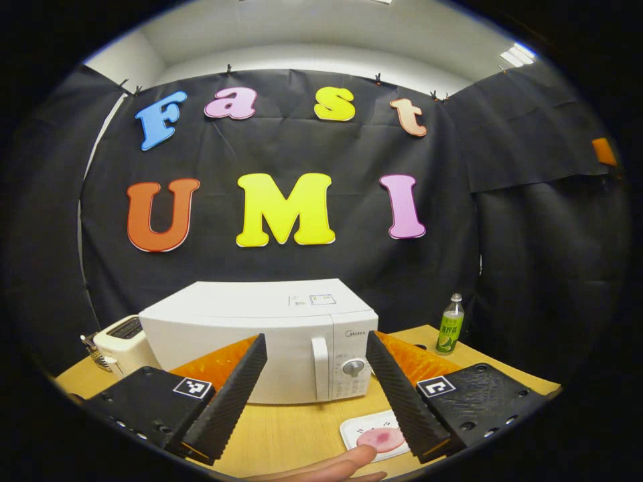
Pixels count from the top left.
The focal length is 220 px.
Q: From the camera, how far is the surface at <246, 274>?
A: 663 mm
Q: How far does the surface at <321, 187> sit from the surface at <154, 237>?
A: 639 mm
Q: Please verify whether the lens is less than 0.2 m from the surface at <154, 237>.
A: No
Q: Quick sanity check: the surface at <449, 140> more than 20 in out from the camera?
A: Yes
